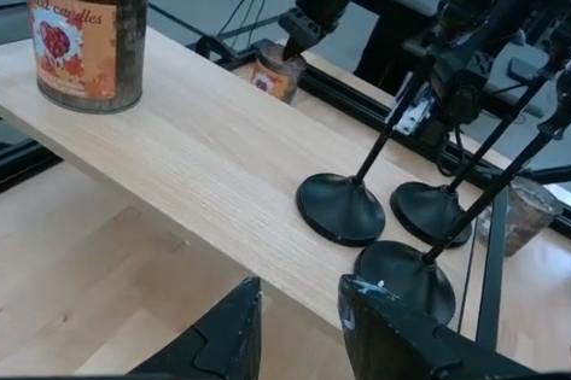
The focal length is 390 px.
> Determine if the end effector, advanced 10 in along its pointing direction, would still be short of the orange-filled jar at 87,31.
No
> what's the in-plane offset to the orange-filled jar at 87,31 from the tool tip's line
Left 4.7 in / up 3.3 in
